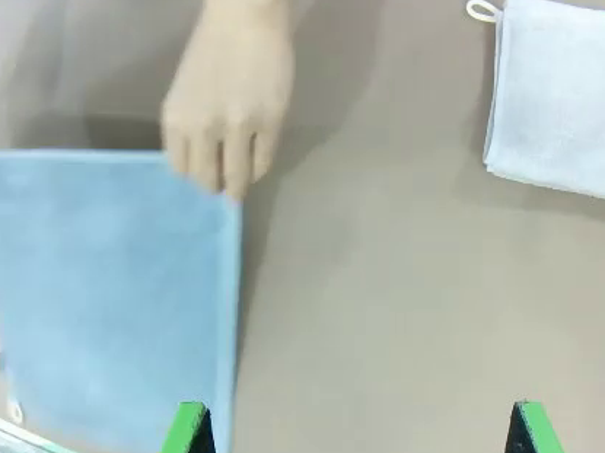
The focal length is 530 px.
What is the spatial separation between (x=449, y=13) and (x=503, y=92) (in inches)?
3.94

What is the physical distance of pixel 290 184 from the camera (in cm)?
50.8

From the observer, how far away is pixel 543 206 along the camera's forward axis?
441mm

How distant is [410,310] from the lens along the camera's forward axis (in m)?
0.472

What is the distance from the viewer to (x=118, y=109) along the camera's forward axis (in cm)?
56.8

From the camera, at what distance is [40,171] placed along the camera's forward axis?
1.471ft

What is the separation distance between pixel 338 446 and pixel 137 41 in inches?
19.31

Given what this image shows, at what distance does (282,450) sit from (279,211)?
24.2 cm

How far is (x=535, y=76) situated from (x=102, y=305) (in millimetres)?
468

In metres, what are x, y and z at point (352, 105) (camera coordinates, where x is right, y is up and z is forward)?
(0.046, 0.115, 0.493)

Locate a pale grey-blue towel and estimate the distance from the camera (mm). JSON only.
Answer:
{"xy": [111, 287], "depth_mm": 497}

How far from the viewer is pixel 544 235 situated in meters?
0.440

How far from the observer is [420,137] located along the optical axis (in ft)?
1.556

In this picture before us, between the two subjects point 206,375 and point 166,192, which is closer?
point 166,192

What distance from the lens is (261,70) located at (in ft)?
1.165

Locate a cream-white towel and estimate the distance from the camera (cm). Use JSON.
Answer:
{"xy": [583, 96], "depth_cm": 41.3}

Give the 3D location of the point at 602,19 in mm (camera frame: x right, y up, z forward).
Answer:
(273, 200, 410)

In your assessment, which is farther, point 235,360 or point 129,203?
point 235,360

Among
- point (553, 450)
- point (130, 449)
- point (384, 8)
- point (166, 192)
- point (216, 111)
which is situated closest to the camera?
point (553, 450)
